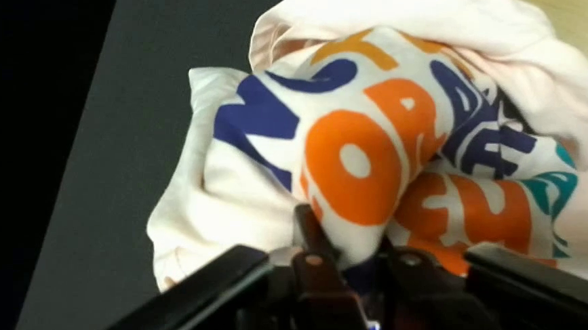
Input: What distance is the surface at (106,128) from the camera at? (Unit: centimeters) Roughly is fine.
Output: ~218 cm.
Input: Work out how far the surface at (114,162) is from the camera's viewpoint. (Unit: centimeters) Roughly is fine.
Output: ~216 cm.
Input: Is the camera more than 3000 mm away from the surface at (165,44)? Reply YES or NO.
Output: NO.
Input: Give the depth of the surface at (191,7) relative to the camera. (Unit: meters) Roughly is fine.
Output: ~1.88 m.
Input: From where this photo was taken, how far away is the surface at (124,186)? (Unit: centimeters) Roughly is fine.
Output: ~213 cm.
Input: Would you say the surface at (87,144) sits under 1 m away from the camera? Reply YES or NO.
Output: NO.
